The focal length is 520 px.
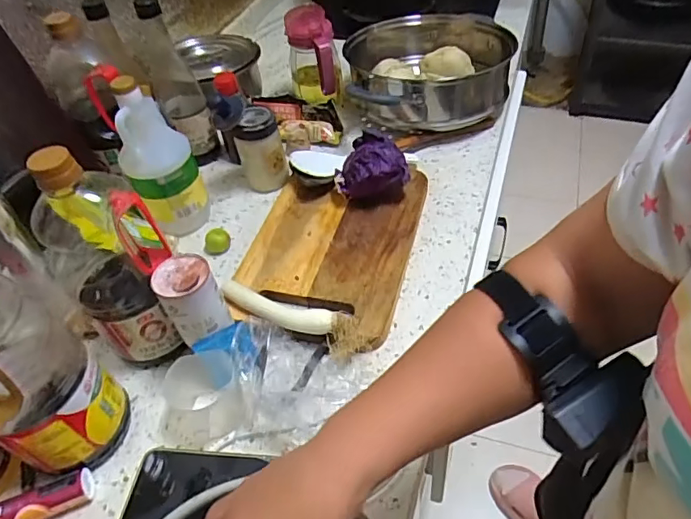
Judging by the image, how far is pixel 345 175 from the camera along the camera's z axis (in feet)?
2.314

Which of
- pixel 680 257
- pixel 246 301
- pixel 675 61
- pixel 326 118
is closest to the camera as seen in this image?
pixel 680 257

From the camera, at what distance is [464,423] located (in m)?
0.309

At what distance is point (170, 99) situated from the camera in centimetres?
83.2

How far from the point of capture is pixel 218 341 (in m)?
0.545

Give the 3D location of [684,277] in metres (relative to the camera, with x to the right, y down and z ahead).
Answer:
(0.160, 0.008, 0.237)

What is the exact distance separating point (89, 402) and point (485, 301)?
370 millimetres

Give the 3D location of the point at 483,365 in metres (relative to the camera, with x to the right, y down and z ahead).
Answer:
(0.083, 0.063, 0.309)

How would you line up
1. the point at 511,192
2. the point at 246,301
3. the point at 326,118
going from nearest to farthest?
the point at 246,301, the point at 326,118, the point at 511,192

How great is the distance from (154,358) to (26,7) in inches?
19.96

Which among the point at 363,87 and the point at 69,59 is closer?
the point at 69,59

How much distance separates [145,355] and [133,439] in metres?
0.084

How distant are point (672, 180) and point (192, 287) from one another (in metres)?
0.401

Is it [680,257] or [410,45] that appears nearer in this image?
[680,257]

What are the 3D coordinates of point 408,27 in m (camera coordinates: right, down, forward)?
(0.124, -0.458, 0.997)

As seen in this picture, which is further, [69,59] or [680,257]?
[69,59]

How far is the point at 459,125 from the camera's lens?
0.819 meters

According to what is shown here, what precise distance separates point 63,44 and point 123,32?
29.4 cm

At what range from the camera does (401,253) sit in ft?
2.107

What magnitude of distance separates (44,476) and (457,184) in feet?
1.992

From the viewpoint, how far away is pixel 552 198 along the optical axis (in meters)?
2.001

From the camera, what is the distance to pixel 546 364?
0.307 meters

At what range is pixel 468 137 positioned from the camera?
0.841 metres
